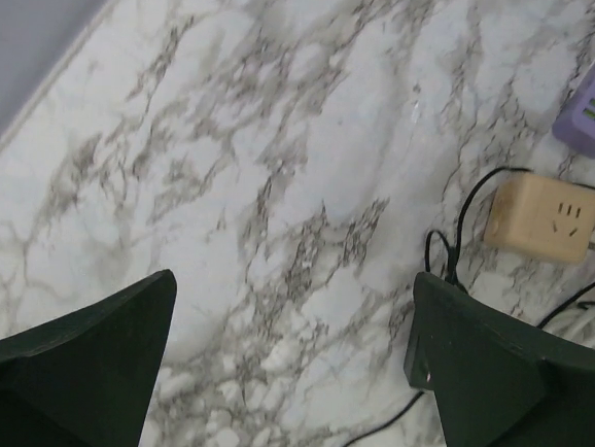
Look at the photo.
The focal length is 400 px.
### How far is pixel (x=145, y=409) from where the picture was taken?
Estimated at 125 millimetres.

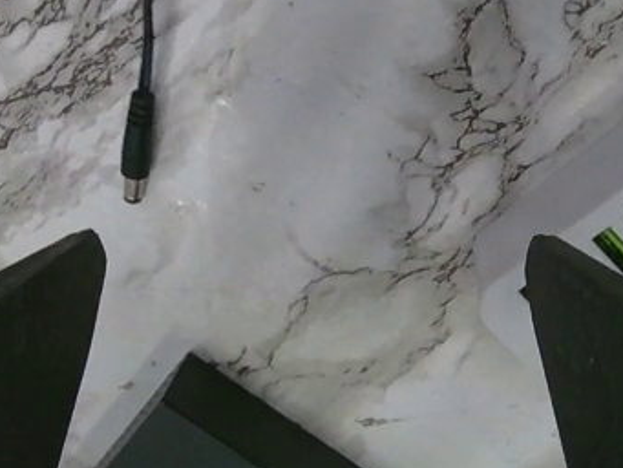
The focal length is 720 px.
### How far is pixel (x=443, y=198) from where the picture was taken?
Estimated at 200 millimetres.

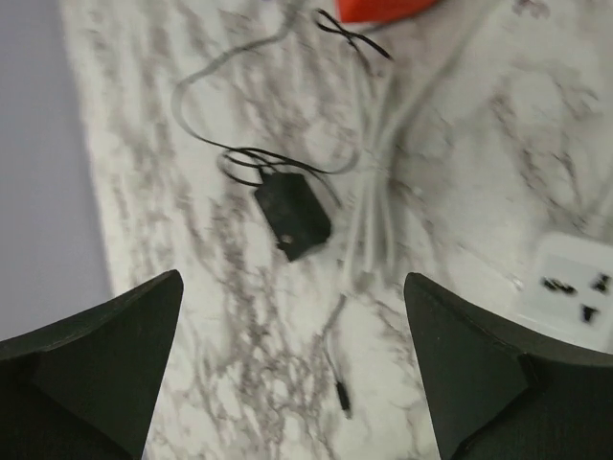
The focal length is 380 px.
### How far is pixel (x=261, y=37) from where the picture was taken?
Estimated at 357 millimetres.

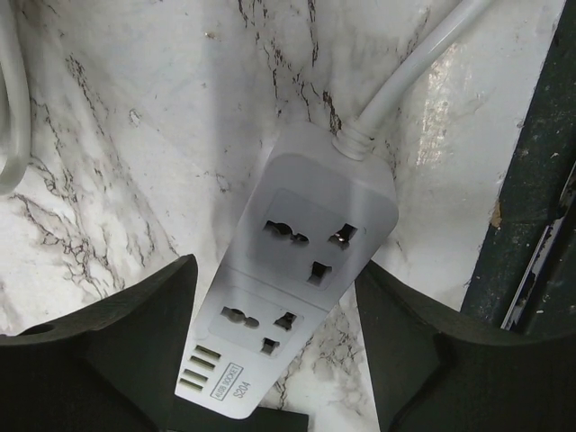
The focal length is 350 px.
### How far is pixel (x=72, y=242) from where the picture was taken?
Estimated at 188 millimetres.

